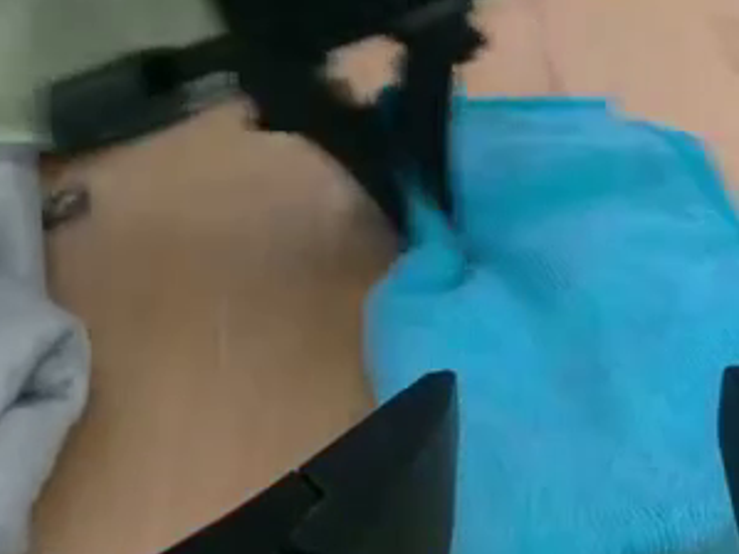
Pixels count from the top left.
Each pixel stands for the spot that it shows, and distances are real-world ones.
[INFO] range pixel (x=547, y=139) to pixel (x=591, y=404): 11.7 centimeters
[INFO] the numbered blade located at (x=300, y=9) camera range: Numbered blade not visible
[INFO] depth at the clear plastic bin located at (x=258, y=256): Not visible
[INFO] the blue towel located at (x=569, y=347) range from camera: 23.3 centimeters
